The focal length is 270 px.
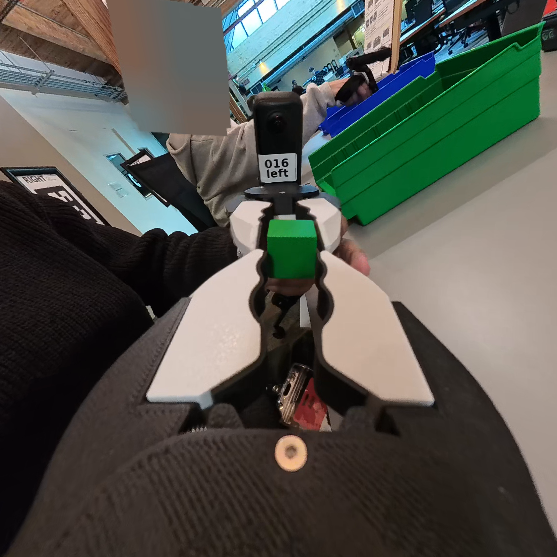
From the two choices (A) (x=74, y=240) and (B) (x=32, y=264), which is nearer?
(B) (x=32, y=264)

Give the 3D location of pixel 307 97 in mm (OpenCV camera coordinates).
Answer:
(90, -555, 787)

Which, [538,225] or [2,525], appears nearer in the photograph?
[2,525]

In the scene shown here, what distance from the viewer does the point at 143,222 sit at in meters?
4.18

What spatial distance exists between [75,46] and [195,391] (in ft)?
17.98

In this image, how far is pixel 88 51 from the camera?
12.490 ft

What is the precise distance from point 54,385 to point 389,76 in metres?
1.10

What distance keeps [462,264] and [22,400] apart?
359 millimetres

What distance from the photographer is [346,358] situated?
0.07 m

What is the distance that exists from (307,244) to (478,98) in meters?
0.35

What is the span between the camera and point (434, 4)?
409.5cm

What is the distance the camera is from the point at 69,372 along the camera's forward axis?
232 millimetres

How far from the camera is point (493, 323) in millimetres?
184

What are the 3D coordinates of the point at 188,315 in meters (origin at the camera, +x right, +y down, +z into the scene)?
(-0.029, 0.012, 0.090)

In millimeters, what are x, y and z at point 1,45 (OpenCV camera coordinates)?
(-3243, -2758, 3220)

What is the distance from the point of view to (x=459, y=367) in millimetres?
71

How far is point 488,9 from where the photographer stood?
1871mm

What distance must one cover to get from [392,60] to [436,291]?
106.8cm

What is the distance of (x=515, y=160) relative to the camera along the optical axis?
0.970ft

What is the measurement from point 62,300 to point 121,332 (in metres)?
0.06

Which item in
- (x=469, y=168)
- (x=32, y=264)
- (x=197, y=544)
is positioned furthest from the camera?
(x=469, y=168)

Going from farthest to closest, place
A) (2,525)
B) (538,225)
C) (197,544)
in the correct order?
(538,225)
(2,525)
(197,544)
